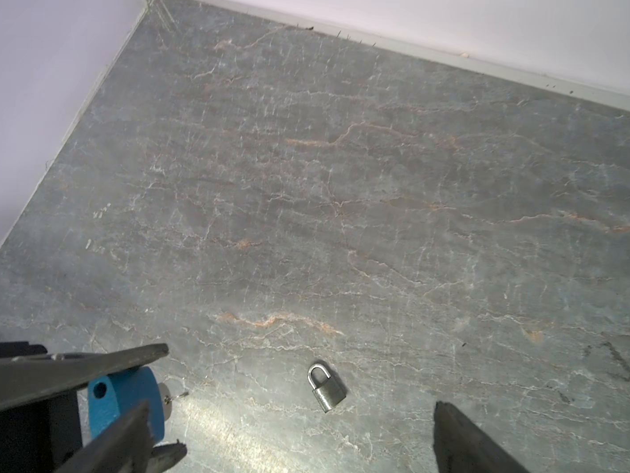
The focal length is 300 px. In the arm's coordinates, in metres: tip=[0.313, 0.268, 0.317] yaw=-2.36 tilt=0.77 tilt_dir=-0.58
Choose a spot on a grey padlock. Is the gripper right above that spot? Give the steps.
Grey padlock: at (328, 391)
Going straight down, the gripper lands at: (333, 361)
Gap right in the picture ≈ -0.006 m
Gap up in the picture ≈ -0.032 m
Picture right, in the arm's axes = (cos(yaw), sin(yaw)) = (cos(-2.36), sin(-2.36)) = (-0.710, -0.704)
Picture up, in the arm's axes = (-sin(yaw), cos(yaw)) = (0.704, -0.710)
Move = gap right * picture right + gap up * picture up = -0.006 * (-0.710, -0.704) + (-0.032) * (0.704, -0.710) = (-0.018, 0.027) m
Target = tip + move = (0.313, 0.268) + (-0.018, 0.027) = (0.295, 0.295) m
Length of the move = sqrt((-0.018)^2 + 0.027^2) = 0.032 m
Lined up (within 0.02 m)? 0.032 >= 0.02, so no
